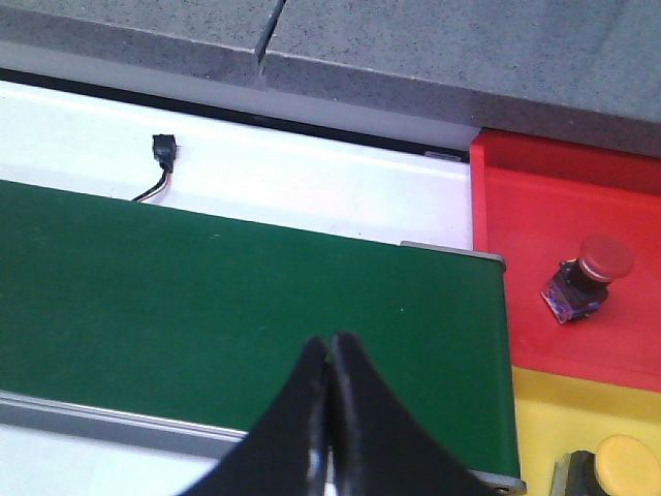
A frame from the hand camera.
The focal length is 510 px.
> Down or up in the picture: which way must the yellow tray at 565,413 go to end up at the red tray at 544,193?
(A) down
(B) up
(B) up
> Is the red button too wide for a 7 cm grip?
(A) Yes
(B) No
(B) No
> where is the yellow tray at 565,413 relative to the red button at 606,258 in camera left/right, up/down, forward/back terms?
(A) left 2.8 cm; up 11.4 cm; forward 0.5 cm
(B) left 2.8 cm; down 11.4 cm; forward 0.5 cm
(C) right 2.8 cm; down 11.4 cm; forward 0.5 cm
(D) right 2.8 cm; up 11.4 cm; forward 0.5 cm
(B) left 2.8 cm; down 11.4 cm; forward 0.5 cm
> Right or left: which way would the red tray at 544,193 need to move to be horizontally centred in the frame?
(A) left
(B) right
(A) left
